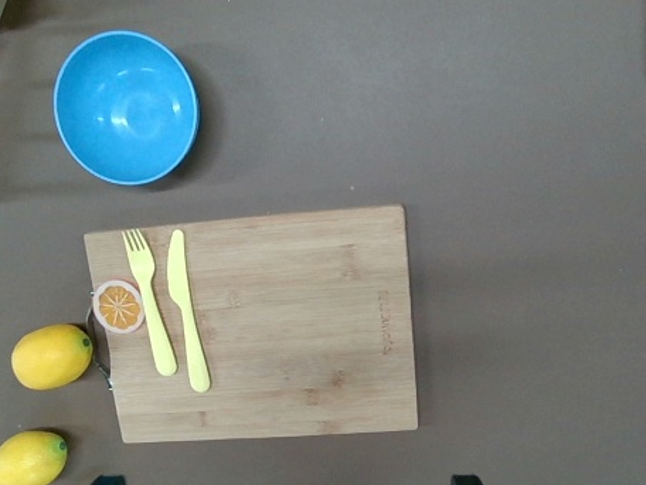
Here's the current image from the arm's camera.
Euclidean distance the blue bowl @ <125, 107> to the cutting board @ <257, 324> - 0.25 metres
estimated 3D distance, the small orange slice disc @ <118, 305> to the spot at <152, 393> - 0.10 metres
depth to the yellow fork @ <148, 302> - 0.57 metres
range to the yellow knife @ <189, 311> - 0.57 metres
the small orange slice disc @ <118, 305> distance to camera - 0.58 metres
